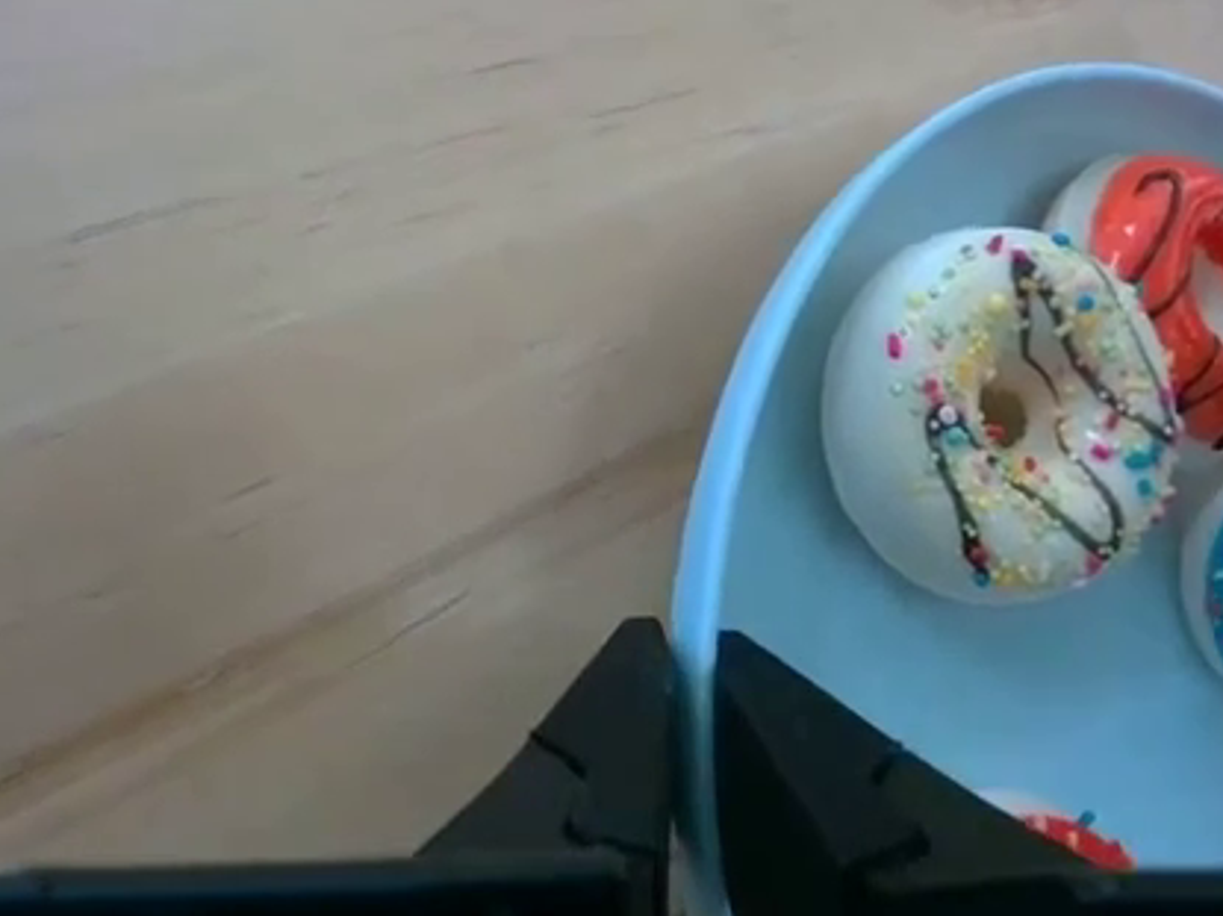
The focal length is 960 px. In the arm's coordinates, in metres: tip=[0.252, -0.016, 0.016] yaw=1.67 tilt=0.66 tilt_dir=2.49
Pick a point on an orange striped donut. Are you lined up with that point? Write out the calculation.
Orange striped donut: pixel (1206, 272)
Where the gripper would land if lowered straight down: (636, 662)
Error right in the image ≈ 0.076 m
Error up in the image ≈ 0.055 m
Image right, in the arm's axes = (cos(yaw), sin(yaw)) = (cos(1.67), sin(1.67)) = (-0.099, 0.995)
Image up, in the arm's axes = (-sin(yaw), cos(yaw)) = (-0.995, -0.099)
Move = error right * image right + error up * image up = 0.076 * (-0.099, 0.995) + 0.055 * (-0.995, -0.099) = (-0.062, 0.070) m
Target = tip + move = (0.252, -0.016) + (-0.062, 0.070) = (0.190, 0.054) m
Length of the move = sqrt((-0.062)^2 + 0.070^2) = 0.094 m
Lined up (within 0.02 m)? 0.094 >= 0.02, so no
